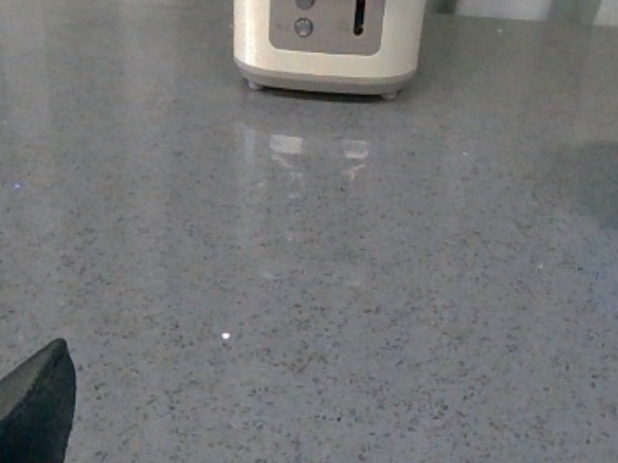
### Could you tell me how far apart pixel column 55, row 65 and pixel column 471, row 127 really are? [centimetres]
37.1

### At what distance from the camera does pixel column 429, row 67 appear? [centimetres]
66.1

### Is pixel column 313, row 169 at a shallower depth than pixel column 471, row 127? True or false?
true

